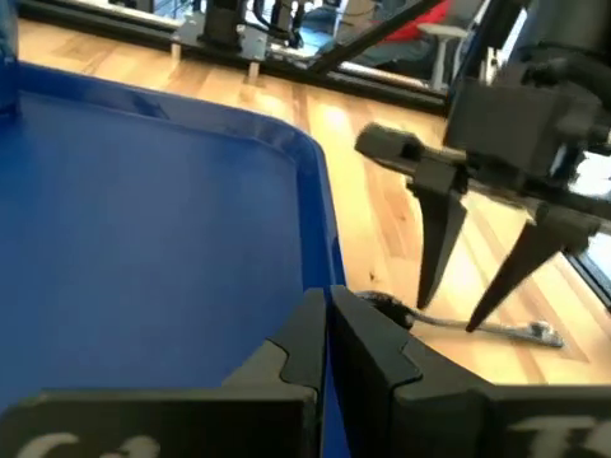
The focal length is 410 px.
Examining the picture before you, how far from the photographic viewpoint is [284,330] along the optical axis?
78 millimetres

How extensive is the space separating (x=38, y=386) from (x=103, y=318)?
42mm

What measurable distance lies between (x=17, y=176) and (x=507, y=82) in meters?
0.310

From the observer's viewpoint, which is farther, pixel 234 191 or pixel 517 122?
pixel 234 191

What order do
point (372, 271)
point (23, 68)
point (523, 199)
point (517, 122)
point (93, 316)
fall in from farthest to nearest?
point (23, 68)
point (372, 271)
point (523, 199)
point (93, 316)
point (517, 122)

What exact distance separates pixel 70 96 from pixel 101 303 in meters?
0.252

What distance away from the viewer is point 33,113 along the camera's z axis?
13.21 inches

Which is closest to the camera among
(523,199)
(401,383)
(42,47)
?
(401,383)

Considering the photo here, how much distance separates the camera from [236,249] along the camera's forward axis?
10.61 inches

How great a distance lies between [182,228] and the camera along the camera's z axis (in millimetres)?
272

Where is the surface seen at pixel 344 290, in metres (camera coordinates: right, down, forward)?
(0.009, 0.015, 0.103)

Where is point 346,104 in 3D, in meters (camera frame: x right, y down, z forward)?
(0.055, -0.167, 0.561)

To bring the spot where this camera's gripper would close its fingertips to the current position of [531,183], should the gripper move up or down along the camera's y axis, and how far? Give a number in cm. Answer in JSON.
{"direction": "up", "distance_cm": 4.5}

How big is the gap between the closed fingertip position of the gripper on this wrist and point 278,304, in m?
0.135

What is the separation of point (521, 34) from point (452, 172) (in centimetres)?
8.6

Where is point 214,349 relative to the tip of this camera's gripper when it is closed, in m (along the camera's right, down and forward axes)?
(-0.051, 0.041, 0.096)

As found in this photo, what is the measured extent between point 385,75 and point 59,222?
1.825 feet

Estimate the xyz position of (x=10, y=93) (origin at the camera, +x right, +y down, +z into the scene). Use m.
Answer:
(-0.232, -0.107, 0.312)

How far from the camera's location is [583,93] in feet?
0.661

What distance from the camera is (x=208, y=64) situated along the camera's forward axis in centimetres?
55.3

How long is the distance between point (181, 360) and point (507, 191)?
194 millimetres

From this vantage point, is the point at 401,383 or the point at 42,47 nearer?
the point at 401,383

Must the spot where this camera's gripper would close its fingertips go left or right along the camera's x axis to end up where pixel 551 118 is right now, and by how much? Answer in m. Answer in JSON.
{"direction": "right", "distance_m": 0.094}

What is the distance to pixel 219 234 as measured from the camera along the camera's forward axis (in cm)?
27.8

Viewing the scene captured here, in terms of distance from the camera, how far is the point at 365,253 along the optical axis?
306 millimetres

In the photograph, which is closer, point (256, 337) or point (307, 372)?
point (307, 372)

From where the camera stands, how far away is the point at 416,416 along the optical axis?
52 mm
